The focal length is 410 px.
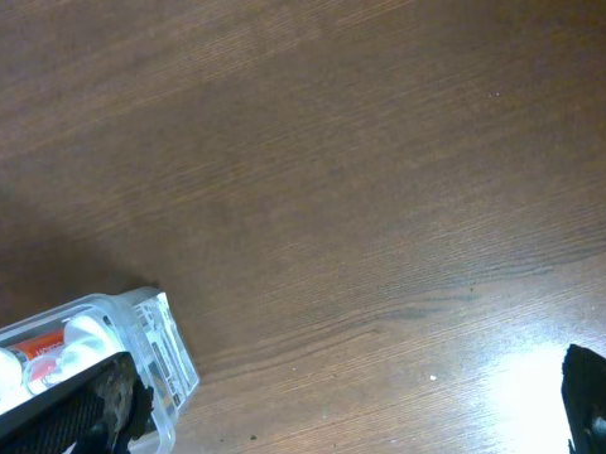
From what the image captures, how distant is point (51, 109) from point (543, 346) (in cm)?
51.5

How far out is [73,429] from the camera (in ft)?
0.23

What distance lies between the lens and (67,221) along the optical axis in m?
0.41

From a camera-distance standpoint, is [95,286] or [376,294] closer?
[376,294]

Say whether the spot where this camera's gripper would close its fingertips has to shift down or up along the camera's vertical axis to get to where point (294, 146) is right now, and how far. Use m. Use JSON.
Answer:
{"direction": "up", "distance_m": 0.109}

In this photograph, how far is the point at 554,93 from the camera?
0.35 metres

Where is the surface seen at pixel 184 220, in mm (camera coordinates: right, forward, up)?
(-110, 395, 7)

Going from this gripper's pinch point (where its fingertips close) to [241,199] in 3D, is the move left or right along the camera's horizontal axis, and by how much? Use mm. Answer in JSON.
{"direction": "left", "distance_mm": 63}

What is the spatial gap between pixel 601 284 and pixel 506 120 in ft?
0.58

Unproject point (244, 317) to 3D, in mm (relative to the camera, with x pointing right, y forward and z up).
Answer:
(-55, 395, -86)

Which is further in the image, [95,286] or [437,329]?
[95,286]

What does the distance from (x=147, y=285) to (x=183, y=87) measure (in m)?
0.19

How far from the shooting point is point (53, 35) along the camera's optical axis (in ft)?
1.31

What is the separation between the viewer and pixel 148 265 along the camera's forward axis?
1.317 feet

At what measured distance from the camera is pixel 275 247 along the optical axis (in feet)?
1.27

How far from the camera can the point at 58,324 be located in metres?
0.33

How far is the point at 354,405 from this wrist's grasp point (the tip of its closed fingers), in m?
0.33

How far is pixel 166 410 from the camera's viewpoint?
324 millimetres

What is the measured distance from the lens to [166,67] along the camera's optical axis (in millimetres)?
390

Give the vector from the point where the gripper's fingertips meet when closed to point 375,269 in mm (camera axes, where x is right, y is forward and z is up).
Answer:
(61, 284, -5)

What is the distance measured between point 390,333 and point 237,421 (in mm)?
171

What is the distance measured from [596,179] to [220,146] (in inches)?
13.71

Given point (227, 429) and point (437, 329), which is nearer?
point (437, 329)

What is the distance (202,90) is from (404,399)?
0.35 metres

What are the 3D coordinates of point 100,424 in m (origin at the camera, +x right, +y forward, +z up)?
(-0.037, 0.079, -0.037)
